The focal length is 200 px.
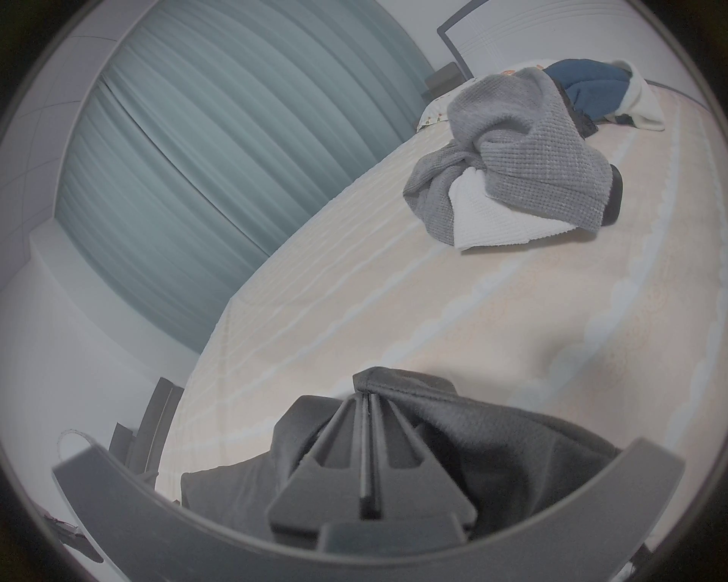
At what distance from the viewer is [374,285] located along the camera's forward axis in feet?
0.721

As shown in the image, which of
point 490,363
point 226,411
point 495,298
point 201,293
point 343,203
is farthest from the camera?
point 201,293

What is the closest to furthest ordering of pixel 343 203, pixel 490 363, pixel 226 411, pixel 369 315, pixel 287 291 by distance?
pixel 490 363, pixel 369 315, pixel 226 411, pixel 287 291, pixel 343 203

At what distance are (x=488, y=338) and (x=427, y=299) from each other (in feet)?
0.200

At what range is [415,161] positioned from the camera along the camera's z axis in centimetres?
45.7

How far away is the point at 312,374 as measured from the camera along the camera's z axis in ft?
0.624

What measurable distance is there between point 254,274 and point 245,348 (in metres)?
0.782

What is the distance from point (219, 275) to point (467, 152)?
1.750 m

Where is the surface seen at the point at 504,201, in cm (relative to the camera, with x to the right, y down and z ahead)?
(9.8, -6.3, 11.0)

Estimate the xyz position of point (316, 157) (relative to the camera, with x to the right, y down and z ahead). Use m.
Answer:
(-0.290, -0.825, 1.048)

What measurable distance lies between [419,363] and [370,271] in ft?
0.464

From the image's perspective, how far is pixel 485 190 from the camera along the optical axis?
4.92 inches

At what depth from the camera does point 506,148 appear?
91 millimetres

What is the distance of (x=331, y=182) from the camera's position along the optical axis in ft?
3.771

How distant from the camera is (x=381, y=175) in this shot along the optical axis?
59.0 centimetres

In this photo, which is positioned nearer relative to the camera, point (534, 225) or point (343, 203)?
point (534, 225)

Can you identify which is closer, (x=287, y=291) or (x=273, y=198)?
(x=287, y=291)

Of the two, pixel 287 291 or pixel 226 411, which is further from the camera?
pixel 287 291

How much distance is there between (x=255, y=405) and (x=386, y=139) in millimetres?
1419

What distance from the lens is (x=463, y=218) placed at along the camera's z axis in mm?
147

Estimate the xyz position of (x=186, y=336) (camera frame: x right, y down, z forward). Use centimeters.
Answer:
(-192.9, 48.9, 165.8)

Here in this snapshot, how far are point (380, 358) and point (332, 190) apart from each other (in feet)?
4.164

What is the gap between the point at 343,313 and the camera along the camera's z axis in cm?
22.4
